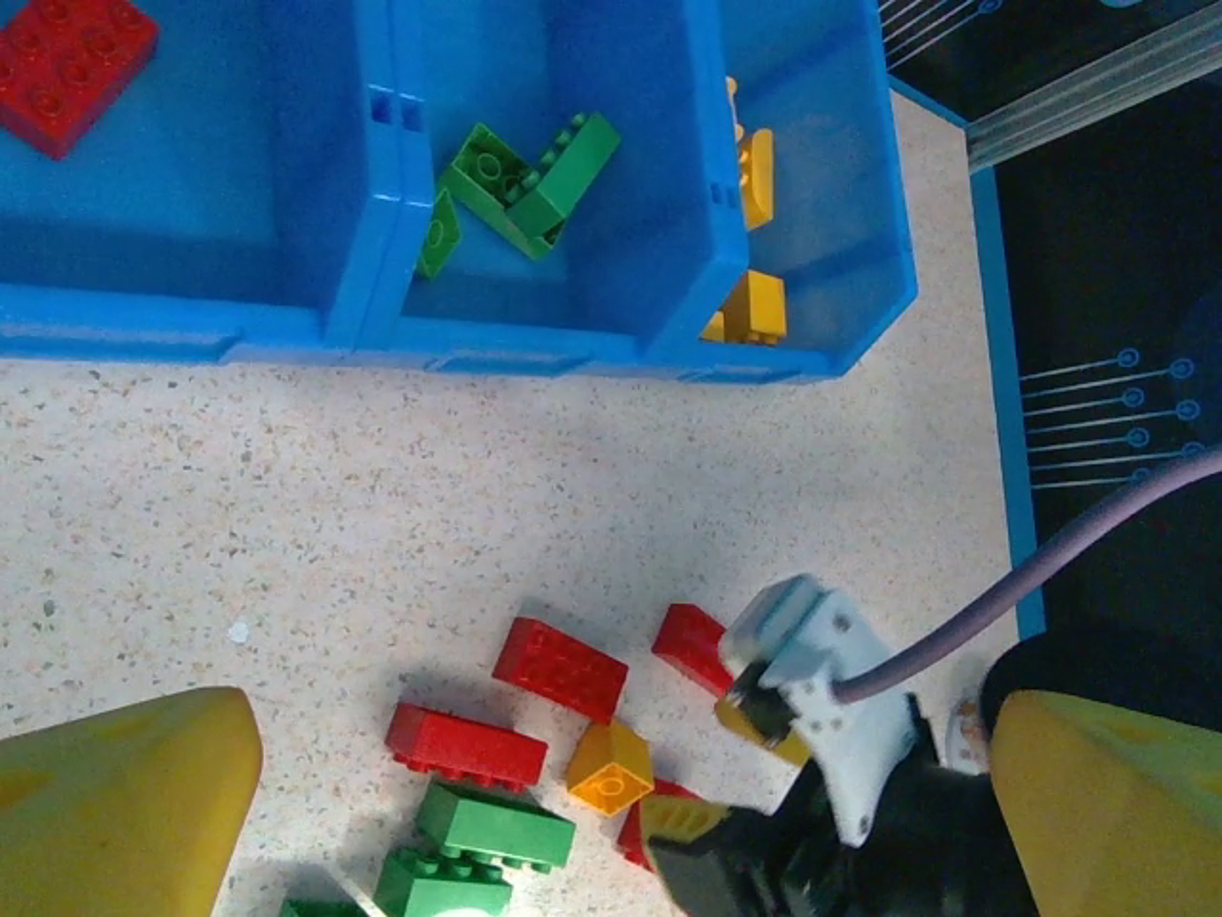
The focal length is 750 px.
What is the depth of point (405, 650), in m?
0.336
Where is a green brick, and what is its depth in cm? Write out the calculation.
Pixel: (417, 883)
Edge pixels: (379, 882), (506, 882)
Size in pixels = 506 - 379 = 127 px
Actual size ≈ 5.3 cm
Depth = focal length * actual size / size in pixels = 750 * 5.3 / 127 = 31.3 cm
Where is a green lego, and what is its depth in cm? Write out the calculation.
Pixel: (485, 826)
Edge pixels: (419, 815), (572, 840)
Size in pixels = sqrt((572 - 419)^2 + (840 - 815)^2) = 155 px
Actual size ≈ 7.0 cm
Depth = focal length * actual size / size in pixels = 750 * 7.0 / 155 = 33.9 cm
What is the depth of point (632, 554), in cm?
41.9
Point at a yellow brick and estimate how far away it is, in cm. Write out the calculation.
Pixel: (608, 774)
Edge pixels: (590, 804), (636, 735)
Size in pixels = sqrt((636 - 590)^2 + (804 - 735)^2) = 83 px
Actual size ≈ 4.0 cm
Depth = focal length * actual size / size in pixels = 750 * 4.0 / 83 = 36.1 cm
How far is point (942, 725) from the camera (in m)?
0.579
